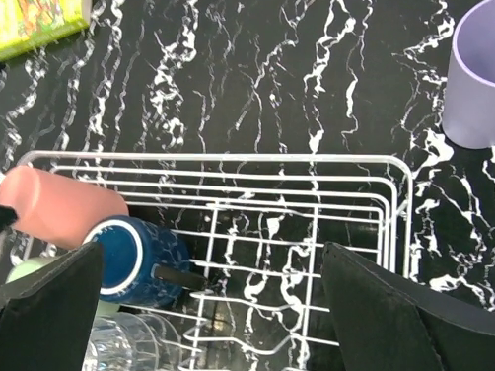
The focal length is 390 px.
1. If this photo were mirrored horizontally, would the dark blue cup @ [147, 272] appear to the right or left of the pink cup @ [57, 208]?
left
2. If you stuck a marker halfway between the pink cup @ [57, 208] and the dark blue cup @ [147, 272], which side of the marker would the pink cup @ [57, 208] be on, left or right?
left
